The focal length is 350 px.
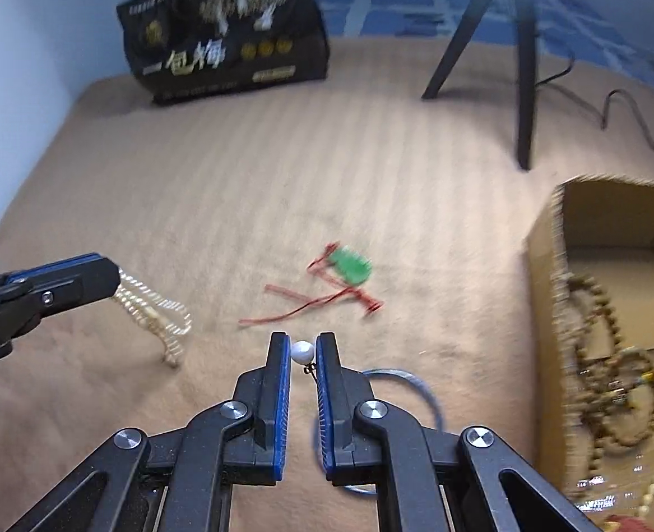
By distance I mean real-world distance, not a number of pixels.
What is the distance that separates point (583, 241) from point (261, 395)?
219 millimetres

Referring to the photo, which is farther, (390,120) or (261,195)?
(390,120)

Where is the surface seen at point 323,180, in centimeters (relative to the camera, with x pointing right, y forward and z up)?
(-0.3, 26.2, 6.6)

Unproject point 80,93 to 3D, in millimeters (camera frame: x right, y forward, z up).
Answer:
(-441, 447, 311)

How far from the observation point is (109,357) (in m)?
0.214

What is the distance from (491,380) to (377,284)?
0.299 ft

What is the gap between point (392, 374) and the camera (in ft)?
0.599

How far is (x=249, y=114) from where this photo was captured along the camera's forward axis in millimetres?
327

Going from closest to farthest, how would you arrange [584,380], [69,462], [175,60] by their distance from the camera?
[584,380] < [69,462] < [175,60]

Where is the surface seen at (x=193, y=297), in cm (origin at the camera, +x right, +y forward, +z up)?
(-9.4, 22.9, -2.2)

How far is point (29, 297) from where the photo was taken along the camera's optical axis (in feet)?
0.298

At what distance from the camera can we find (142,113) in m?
0.377

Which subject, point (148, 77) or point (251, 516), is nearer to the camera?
point (251, 516)

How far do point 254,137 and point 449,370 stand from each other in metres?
0.259

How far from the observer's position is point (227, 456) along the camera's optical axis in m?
0.067

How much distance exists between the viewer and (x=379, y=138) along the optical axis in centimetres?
27.7

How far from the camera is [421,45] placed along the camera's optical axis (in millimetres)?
346

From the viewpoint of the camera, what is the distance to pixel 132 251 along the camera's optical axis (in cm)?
26.1

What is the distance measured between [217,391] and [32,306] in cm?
12.5

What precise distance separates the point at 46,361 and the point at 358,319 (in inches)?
10.56

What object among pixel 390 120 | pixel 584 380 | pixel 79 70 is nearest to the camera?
pixel 584 380

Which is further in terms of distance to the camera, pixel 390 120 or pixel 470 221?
pixel 390 120

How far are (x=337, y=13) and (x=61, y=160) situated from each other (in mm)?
496
